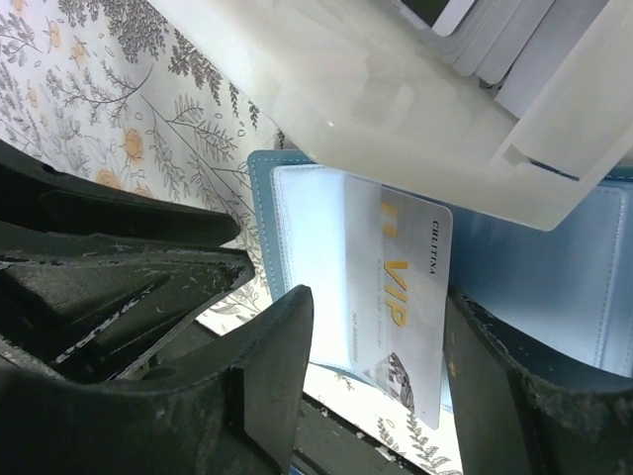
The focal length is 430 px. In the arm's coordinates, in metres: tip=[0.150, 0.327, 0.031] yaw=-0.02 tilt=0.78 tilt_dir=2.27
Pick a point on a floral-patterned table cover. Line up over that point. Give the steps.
Floral-patterned table cover: at (84, 79)
Where the gripper would land: (387, 286)
Offset right in the image ≈ -0.232 m
Offset up in the image ≈ 0.079 m
Image right, in the arm's axes = (cos(yaw), sin(yaw)) = (cos(-0.02), sin(-0.02)) = (1.000, -0.020)
Image up, in the arm's axes = (-sin(yaw), cos(yaw)) = (0.020, 1.000)
Move = offset right × image right + offset up × image up = -0.232 × (1.000, -0.020) + 0.079 × (0.020, 1.000) = (-0.230, 0.084) m
Target = tip + move = (0.150, 0.327) + (-0.230, 0.084) = (-0.080, 0.411) m
Distance to move = √((-0.230)² + 0.084²) = 0.245 m
Already lined up (within 0.02 m)? 0.245 ≥ 0.02, so no
